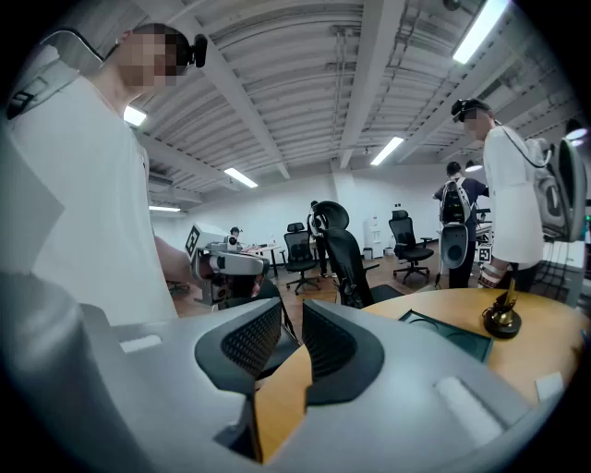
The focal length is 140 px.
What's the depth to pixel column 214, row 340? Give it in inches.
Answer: Approximately 1.9in
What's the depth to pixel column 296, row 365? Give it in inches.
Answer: Approximately 12.0in
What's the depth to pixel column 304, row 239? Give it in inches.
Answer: Approximately 118.6in
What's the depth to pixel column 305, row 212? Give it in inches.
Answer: Approximately 169.0in
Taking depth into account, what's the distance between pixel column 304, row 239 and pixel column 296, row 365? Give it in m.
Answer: Approximately 2.724m
